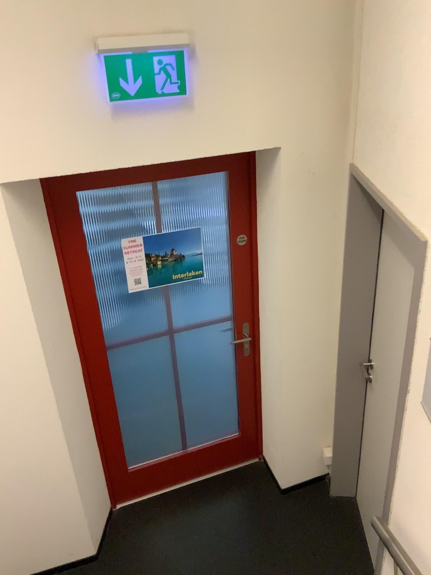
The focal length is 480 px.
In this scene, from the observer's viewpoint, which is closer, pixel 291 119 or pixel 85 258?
pixel 291 119

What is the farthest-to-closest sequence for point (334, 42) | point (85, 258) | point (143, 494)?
point (143, 494), point (85, 258), point (334, 42)

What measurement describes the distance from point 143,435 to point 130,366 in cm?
76

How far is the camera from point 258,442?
319 centimetres

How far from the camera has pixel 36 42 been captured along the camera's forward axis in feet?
5.34

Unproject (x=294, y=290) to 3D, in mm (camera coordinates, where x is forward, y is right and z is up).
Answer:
(2416, 402, -43)

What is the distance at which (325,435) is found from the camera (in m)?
2.93

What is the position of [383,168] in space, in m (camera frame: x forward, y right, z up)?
(1.61, 0.57, 0.38)

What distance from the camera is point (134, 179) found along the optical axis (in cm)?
226

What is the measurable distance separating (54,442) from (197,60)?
1.80 metres

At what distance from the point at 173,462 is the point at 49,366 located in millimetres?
1306

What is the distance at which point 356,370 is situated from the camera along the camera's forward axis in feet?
8.36

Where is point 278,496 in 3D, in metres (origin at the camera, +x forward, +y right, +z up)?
(2.95, 0.39, -1.33)

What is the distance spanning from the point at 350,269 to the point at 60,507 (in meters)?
1.89

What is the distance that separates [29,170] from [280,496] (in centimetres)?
237

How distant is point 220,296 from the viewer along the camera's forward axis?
2721mm

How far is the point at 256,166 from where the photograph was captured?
7.86 feet

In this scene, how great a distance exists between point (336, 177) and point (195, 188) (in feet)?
2.28

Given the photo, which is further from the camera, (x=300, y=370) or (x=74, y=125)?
(x=300, y=370)

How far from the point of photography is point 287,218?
224 centimetres

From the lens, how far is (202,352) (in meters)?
2.83

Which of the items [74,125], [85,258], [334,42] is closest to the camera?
[74,125]

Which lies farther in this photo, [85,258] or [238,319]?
[238,319]
